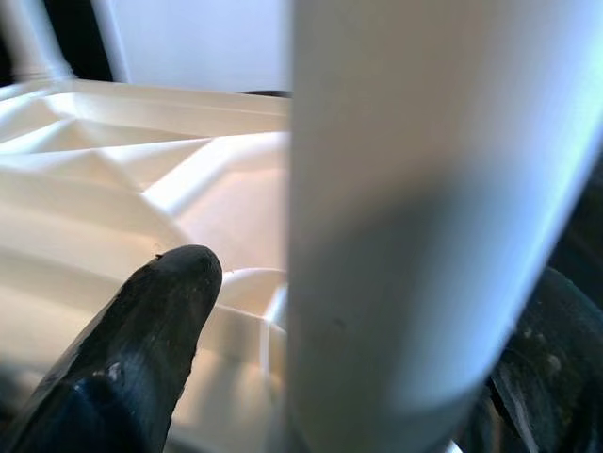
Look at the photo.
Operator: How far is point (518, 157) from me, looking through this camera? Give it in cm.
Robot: 4.9 cm or so.
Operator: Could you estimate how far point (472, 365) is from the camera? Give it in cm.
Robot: Looks like 6.0 cm.
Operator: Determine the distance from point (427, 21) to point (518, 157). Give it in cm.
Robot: About 2.1 cm.
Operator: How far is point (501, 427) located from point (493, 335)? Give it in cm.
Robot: It comes to 1.7 cm.
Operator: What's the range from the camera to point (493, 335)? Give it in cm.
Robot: It's roughly 5.9 cm from the lens.
